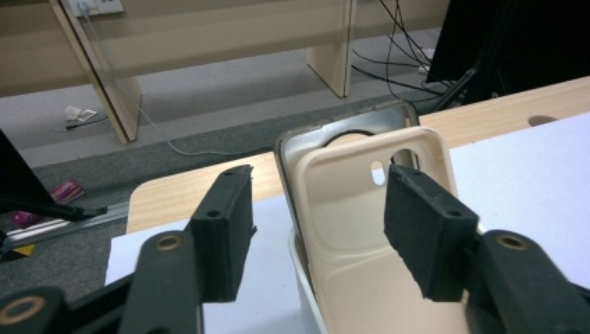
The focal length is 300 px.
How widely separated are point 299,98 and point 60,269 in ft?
4.560

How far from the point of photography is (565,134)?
365 millimetres

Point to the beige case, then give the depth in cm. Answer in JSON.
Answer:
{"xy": [347, 209], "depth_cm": 15.0}

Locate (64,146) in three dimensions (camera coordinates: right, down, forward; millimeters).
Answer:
(-1212, -108, 1579)

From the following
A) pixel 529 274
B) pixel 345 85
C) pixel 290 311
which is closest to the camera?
pixel 529 274

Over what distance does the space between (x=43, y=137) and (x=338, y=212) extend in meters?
2.063

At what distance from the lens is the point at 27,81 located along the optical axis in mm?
1276

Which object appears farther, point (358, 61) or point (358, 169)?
point (358, 61)

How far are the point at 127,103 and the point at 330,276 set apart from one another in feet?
5.716

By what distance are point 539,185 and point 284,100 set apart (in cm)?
158.9

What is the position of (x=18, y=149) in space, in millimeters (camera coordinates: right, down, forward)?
(-1446, -93, 1571)

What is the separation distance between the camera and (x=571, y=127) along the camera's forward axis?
0.375 metres

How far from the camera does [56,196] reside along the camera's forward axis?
1.264 metres

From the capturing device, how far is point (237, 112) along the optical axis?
1.744 meters

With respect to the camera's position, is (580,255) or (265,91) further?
(265,91)

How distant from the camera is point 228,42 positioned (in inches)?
55.94

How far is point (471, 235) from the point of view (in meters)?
0.072

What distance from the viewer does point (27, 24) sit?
3.787 ft
